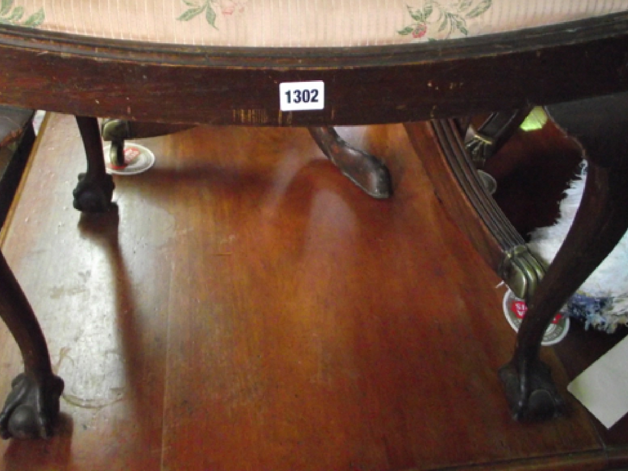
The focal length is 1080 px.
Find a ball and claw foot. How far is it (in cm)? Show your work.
Position in the image: (30, 408)
Edges: (5, 438), (56, 376)
Size in the image = √((56 − 5)² + (438 − 376)²) = 80 px
Physical size ≈ 6.5 cm
Distance = focal length × physical size / size in the image = 1080 × 6.5 / 80 = 87.8 cm
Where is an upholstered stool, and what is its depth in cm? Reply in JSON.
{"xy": [280, 57], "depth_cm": 70.2}
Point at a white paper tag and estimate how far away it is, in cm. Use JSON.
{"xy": [622, 378], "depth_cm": 94.5}
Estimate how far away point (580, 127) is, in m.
0.735
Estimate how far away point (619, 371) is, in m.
0.952
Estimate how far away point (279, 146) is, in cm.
126.4
